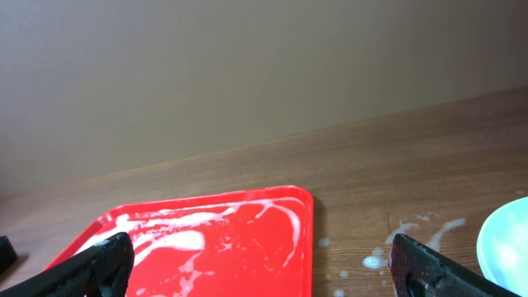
Lining my fingers up with the red tray @ x=223, y=243 takes a sideways move of 54 mm to the left.
The red tray @ x=223, y=243 lies at roughly 369 mm from the camera.
